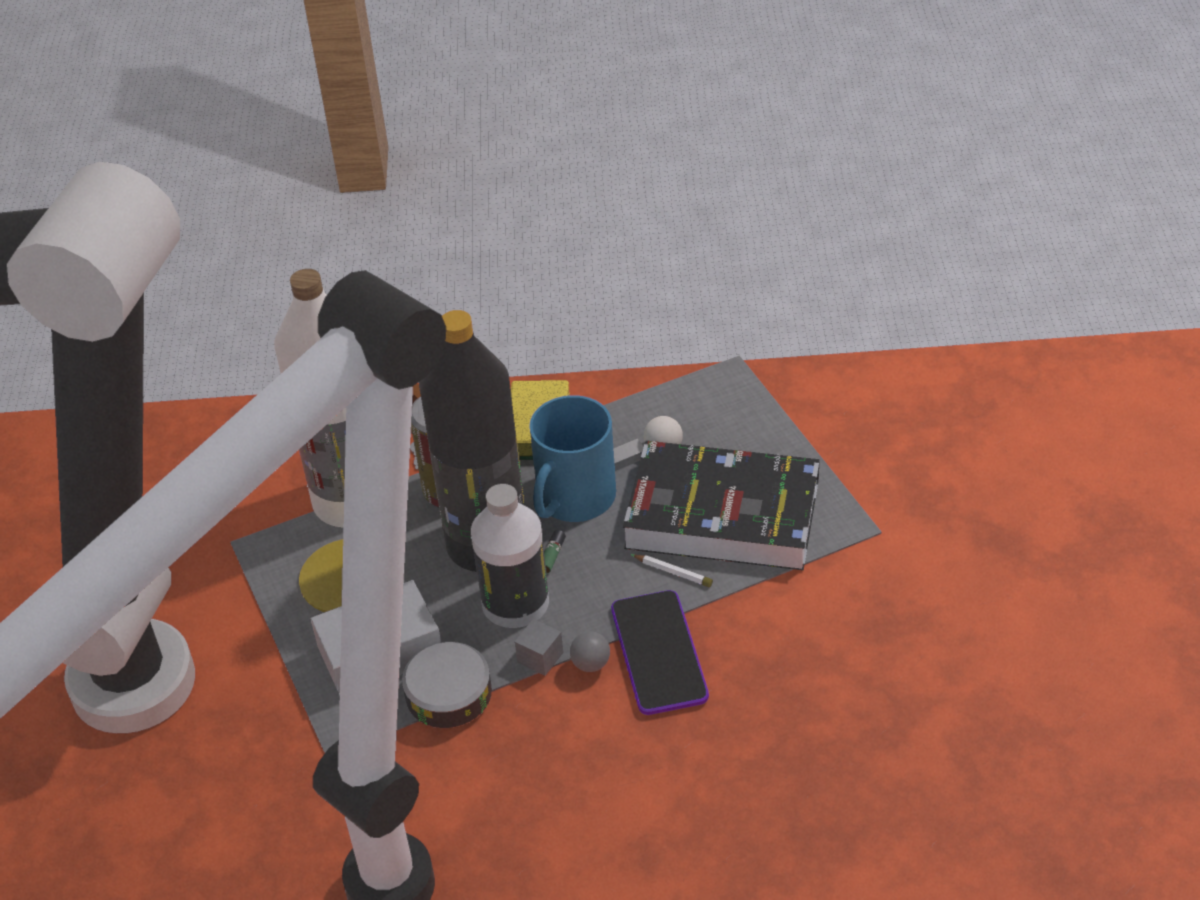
<question>Could you check if the phone at [659, 652] is closer to the camera than 4 m?
A) Yes
B) No</question>
<answer>A</answer>
<question>Check if the bottle at [509, 560] is closer to camera than the surface at [778, 87].
A) Yes
B) No</question>
<answer>A</answer>
<question>How far does the camera sit from the can at [447, 685]?
A) 1.2 m
B) 1.8 m
C) 2.6 m</question>
<answer>B</answer>
